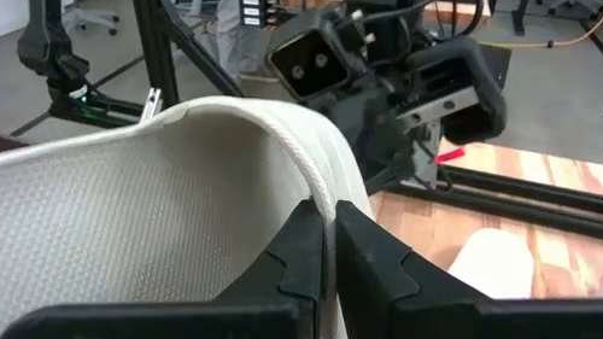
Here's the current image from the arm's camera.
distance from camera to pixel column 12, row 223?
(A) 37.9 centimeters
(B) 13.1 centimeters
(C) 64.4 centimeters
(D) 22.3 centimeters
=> B
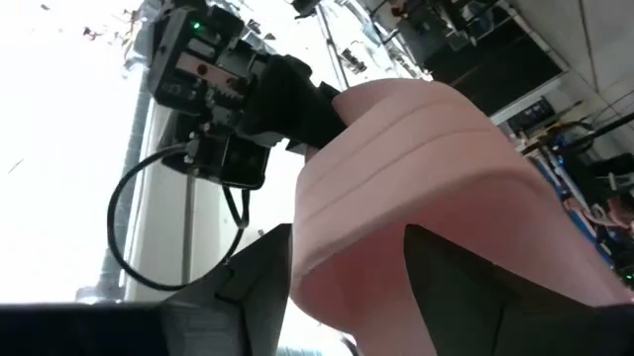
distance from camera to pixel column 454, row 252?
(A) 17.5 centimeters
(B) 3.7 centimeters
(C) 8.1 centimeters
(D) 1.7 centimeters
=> C
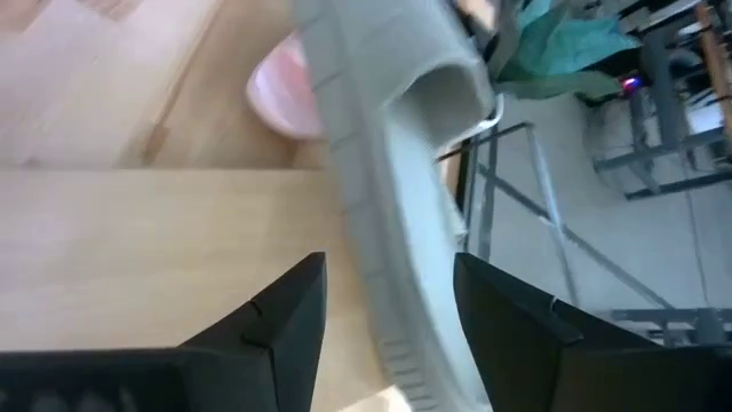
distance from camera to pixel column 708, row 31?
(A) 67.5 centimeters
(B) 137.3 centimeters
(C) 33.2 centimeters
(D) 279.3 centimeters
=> D
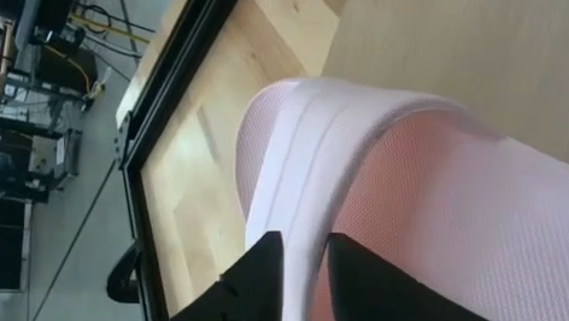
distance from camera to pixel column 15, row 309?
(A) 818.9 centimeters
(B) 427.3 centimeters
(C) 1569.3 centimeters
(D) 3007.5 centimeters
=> B
